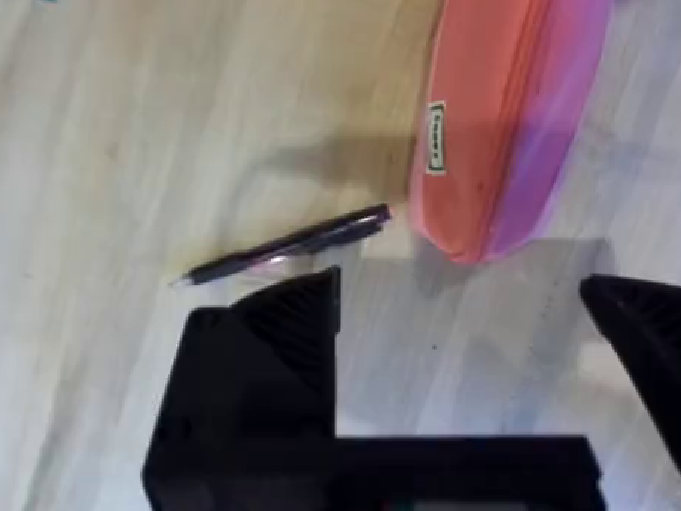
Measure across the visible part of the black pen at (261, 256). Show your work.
Real span ≈ 13.4 cm
Opposite edges: (184, 281), (390, 215)
Span in the image = √((390 − 184)² + (281 − 215)²) = 216 px
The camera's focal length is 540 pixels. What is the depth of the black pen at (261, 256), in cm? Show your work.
Distance = focal length × real span / span in the image = 540 × 13.4 / 216 = 33.5 cm
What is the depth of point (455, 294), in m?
0.325
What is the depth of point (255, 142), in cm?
33.5
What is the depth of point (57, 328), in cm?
35.6
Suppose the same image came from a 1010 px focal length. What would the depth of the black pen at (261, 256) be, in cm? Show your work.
Distance = focal length × real span / span in the image = 1010 × 13.4 / 216 = 62.7 cm
